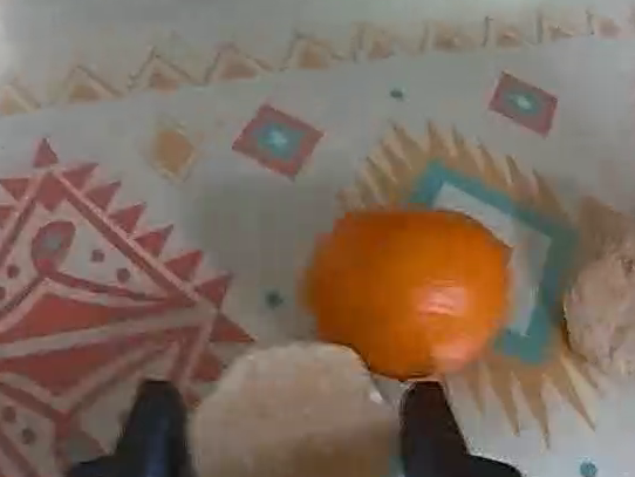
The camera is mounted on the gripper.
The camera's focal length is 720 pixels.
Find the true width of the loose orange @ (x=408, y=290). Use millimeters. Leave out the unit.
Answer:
37
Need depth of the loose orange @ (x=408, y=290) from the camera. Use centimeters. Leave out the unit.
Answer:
11.5
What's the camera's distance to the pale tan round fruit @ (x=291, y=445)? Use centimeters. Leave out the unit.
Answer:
10.8
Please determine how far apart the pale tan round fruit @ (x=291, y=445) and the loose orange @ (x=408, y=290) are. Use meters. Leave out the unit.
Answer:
0.031
